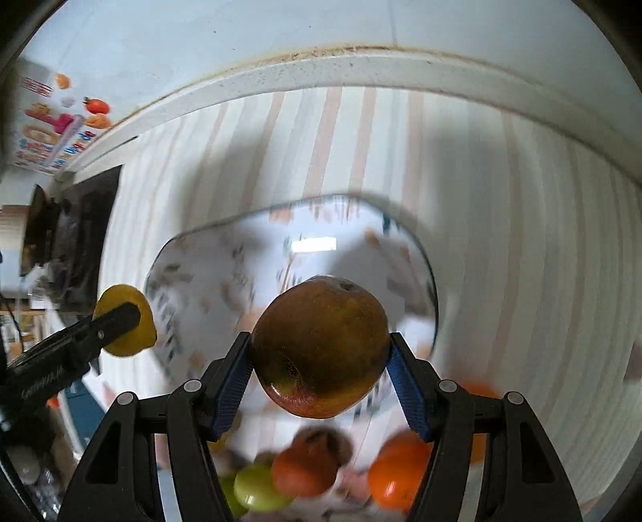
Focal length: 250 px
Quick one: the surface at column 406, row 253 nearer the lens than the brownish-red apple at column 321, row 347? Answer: no
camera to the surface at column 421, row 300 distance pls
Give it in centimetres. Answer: Roughly 14.7 centimetres from the viewpoint.
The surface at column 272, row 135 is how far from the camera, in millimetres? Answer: I'd say 207 millimetres.
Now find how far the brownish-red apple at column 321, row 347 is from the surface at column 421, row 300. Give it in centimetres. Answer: 8.8 centimetres
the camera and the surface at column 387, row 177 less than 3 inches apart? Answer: no
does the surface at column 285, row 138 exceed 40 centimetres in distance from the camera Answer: no
